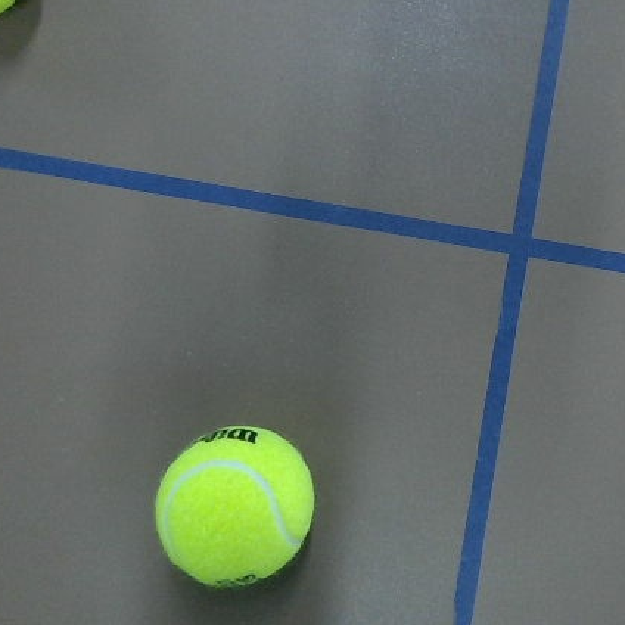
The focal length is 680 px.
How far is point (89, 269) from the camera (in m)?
0.353
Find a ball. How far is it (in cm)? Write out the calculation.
Location: (235, 506)
Opposite edges: (235, 426), (235, 585)
Apparent size = 585 - 426 = 159 px
Physical size ~ 6.6 cm
Depth = focal length * physical size / apparent size = 680 * 6.6 / 159 = 28.2 cm
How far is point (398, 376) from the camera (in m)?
0.348
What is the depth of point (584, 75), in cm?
36.1
